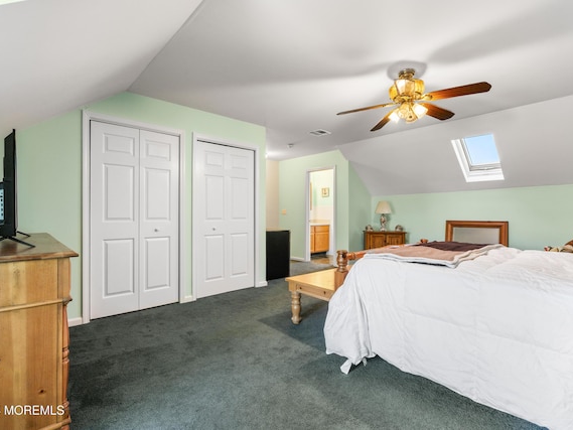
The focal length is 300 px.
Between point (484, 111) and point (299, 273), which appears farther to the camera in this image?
point (299, 273)

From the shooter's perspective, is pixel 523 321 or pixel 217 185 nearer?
pixel 523 321

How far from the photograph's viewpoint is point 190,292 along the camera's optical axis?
3.69m

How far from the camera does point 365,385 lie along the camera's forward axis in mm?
1869

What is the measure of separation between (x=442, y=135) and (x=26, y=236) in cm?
490

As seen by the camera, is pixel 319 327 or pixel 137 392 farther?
pixel 319 327

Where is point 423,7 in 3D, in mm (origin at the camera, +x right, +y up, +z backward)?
(853, 1293, -1870)

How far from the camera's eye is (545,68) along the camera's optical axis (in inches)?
104

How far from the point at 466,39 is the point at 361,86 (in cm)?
99

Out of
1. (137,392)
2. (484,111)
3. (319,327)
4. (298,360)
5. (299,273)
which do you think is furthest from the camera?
(299,273)

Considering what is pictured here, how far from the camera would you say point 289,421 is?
1.54 metres

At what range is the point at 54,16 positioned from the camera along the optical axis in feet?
3.87

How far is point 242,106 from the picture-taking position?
3.58 meters

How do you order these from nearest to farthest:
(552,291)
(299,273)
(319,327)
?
1. (552,291)
2. (319,327)
3. (299,273)

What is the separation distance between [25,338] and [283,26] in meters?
2.27

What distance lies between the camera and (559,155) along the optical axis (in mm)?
3889

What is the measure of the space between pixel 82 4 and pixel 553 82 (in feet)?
12.5

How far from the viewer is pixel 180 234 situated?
3.61 m

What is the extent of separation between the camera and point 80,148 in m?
2.95

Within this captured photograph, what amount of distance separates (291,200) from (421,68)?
438 centimetres

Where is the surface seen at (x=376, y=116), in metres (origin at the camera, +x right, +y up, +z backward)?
(1.17, 1.29, -3.91)

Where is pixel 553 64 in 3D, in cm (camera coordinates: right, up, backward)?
(228, 128, -257)

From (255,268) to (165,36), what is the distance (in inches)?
121
